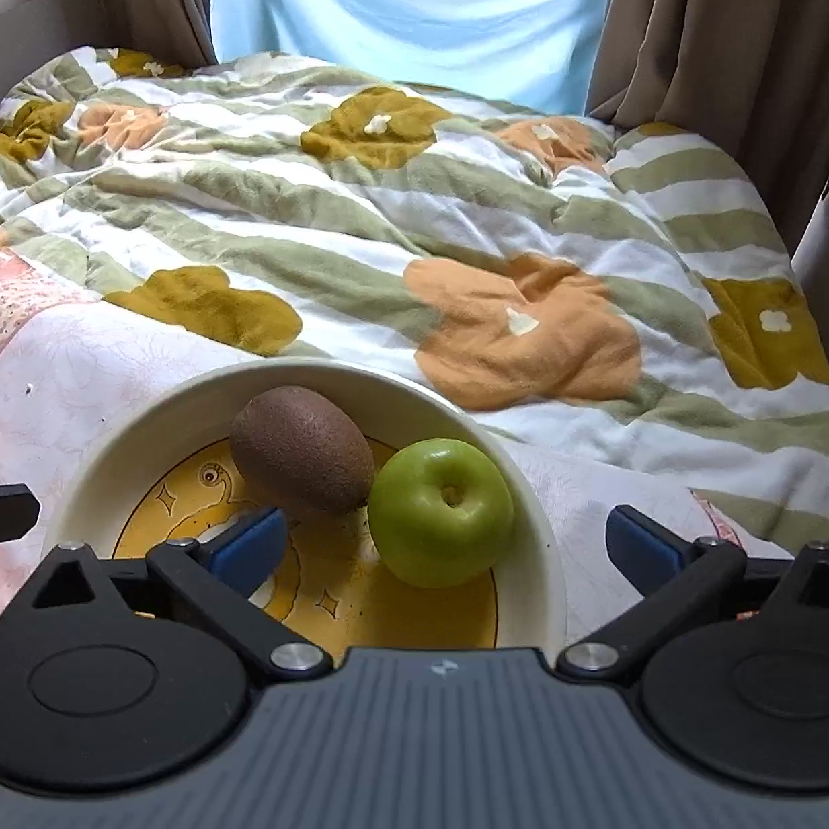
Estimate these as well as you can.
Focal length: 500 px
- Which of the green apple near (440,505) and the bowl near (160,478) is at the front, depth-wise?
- The green apple.
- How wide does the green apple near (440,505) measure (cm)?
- 5.0 centimeters.
